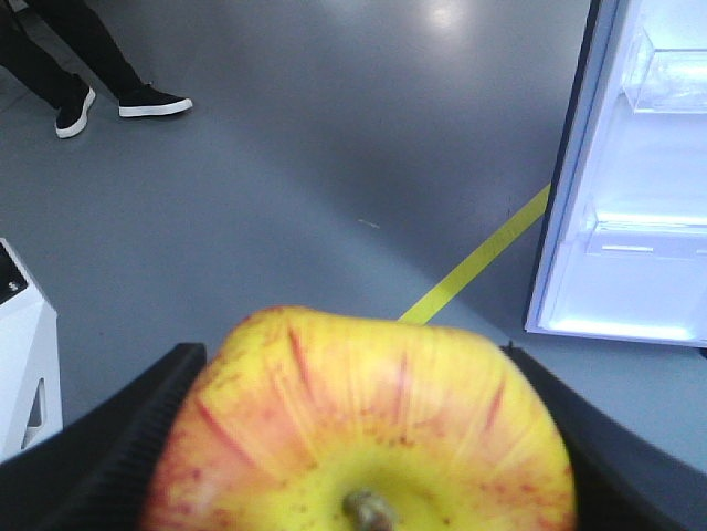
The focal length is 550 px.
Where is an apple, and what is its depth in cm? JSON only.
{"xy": [325, 420], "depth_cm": 8.1}
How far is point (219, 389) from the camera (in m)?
0.08
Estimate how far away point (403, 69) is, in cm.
204.7
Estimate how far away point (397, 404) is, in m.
0.08
